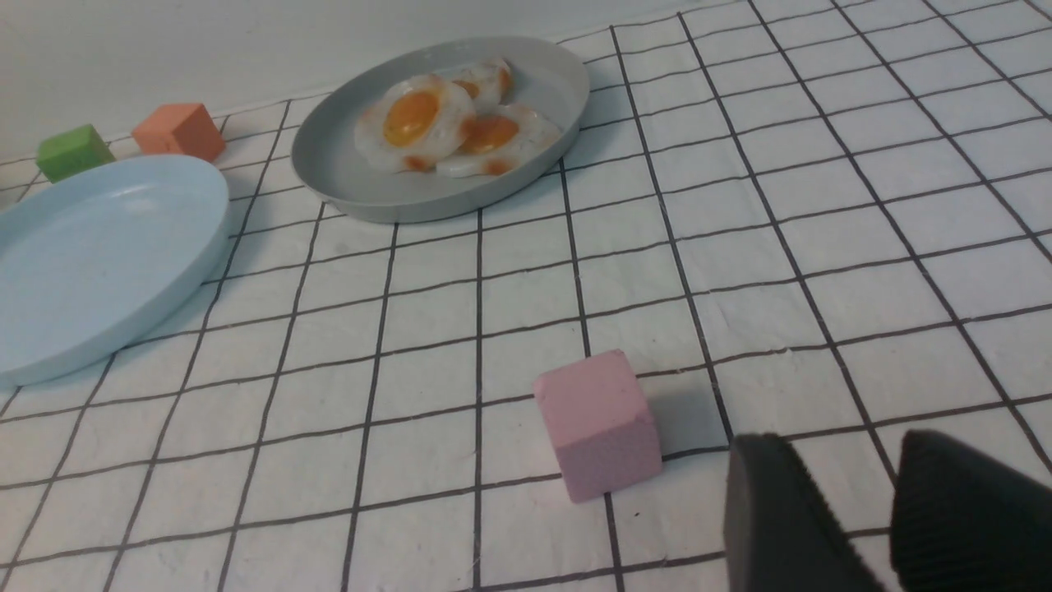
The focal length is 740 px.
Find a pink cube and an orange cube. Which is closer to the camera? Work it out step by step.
Pink cube: at (601, 426), depth ≈ 24.5 cm
Orange cube: at (177, 130), depth ≈ 48.5 cm
Comparison: 24.5 < 48.5
Closer to the camera: pink cube
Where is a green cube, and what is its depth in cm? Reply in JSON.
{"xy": [75, 150], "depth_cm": 49.5}
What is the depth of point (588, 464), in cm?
25.3
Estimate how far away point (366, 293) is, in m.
0.379
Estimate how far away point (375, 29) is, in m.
0.542
